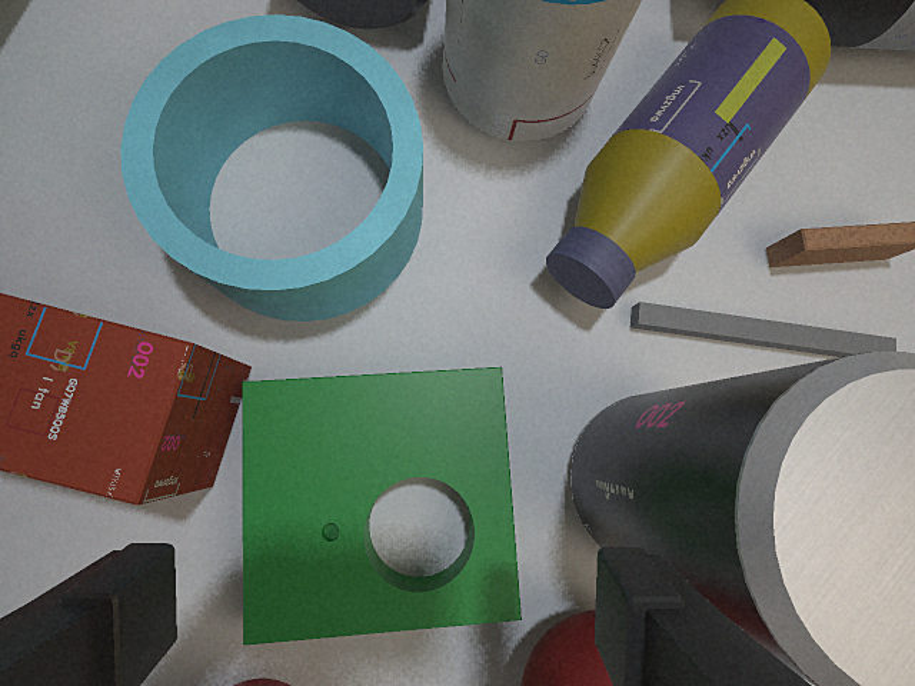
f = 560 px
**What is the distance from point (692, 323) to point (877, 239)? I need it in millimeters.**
76 millimeters

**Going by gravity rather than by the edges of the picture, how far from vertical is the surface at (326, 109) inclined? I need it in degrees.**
0 deg

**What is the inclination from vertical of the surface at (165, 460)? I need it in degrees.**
0 deg

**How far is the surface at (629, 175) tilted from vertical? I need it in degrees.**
54 deg

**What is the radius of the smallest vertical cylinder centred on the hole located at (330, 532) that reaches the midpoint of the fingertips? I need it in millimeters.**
25 millimeters

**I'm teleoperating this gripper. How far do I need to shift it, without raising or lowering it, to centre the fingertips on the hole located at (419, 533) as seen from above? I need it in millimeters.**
8 millimeters

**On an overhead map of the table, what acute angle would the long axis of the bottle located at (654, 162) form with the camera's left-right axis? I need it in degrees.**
51 deg

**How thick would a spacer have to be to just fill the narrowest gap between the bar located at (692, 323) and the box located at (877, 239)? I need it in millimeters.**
25 millimeters

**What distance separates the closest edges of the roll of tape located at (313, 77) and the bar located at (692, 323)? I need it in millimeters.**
92 millimeters

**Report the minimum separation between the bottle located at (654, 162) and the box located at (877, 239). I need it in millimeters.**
29 millimeters

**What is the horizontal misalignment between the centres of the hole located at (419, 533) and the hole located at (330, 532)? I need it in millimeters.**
30 millimeters

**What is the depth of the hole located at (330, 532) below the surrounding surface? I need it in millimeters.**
5 millimeters

